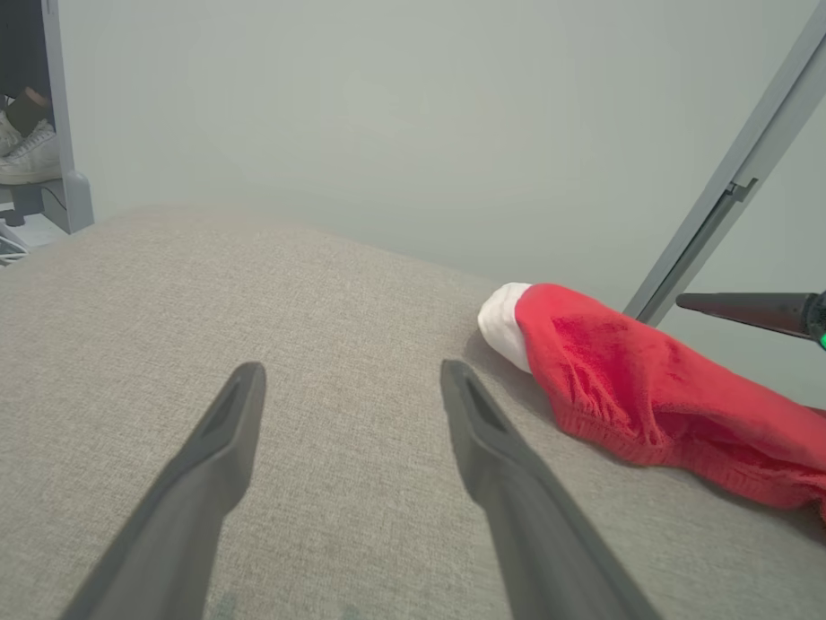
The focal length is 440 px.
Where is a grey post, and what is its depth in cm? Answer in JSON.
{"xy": [754, 152], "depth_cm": 57.4}
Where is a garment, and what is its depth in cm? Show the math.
Pixel: (639, 404)
Edges: (706, 479), (749, 380)
Apparent size = √((749 − 706)² + (479 − 380)²) = 108 px
Actual size ≈ 6.0 cm
Depth = focal length × actual size / apparent size = 440 × 6.0 / 108 = 24.4 cm
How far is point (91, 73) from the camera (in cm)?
62.3
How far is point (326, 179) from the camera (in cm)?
66.7
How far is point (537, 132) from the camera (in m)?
0.59
